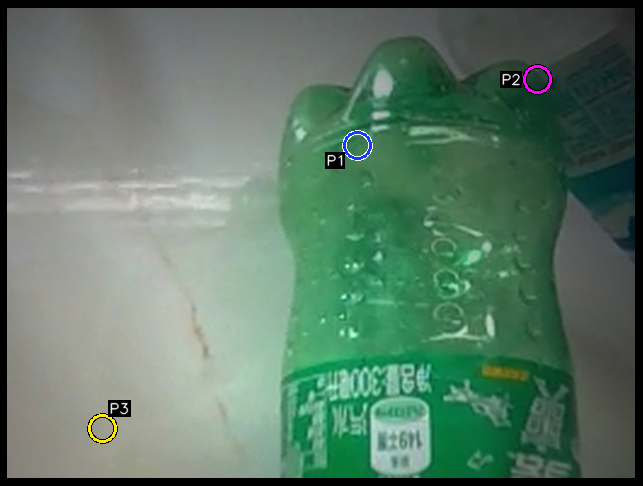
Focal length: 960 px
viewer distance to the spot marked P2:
21.0 centimeters
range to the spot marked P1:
19.2 centimeters
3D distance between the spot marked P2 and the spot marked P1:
4.6 centimeters
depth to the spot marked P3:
20.5 centimeters
